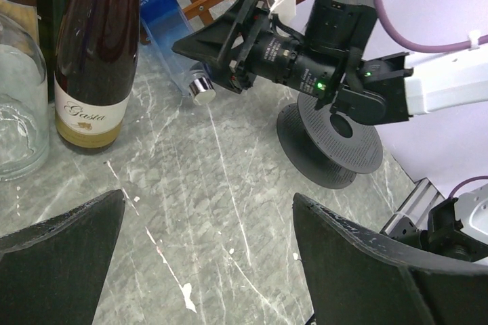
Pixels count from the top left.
Centring the bottle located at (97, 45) horizontally in the photo means moving it to the right.
In image coordinates, the gripper lies on the following side of the grey spool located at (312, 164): left.
In image terms, the vertical direction the bottle must move to reach the grey spool is down.
toward the bottle, the camera-relative depth direction for the grey spool: closer
